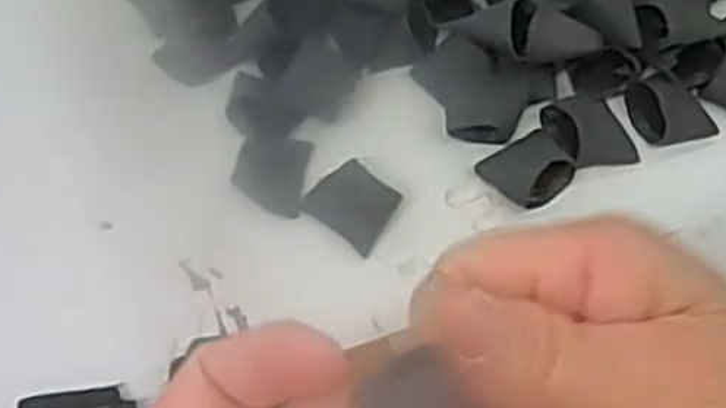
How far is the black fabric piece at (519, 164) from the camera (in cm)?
45.5
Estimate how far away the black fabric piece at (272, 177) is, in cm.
46.0
